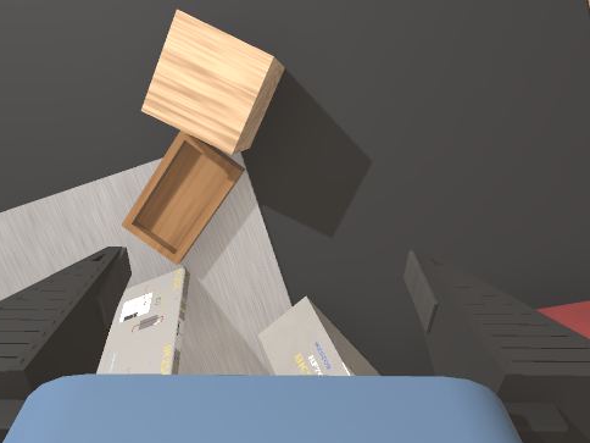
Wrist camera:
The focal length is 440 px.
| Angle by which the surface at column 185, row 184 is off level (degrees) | 0 |
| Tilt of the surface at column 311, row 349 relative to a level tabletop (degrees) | 45 |
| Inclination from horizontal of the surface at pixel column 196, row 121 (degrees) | 0 |
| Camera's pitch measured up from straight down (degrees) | 14 |
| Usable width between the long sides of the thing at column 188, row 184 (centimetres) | 3 |
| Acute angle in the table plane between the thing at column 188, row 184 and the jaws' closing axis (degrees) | 55 |
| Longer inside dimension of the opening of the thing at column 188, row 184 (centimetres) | 6 |
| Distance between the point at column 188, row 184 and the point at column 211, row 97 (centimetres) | 7 |
